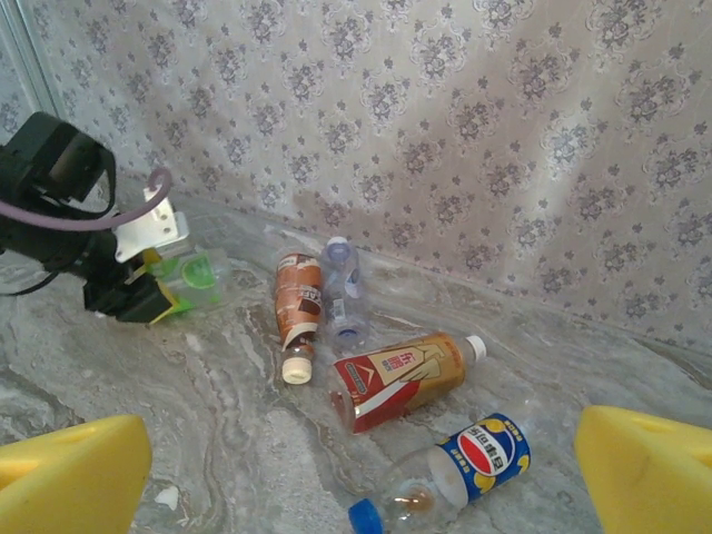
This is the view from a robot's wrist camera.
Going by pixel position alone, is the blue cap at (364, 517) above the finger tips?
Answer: No.
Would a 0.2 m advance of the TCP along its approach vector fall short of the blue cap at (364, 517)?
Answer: no
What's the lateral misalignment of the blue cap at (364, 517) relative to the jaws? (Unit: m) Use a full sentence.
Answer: Seen from the wrist camera, the blue cap at (364, 517) is offset from the fingertips by 0.005 m right.
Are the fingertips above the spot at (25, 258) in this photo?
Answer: No.
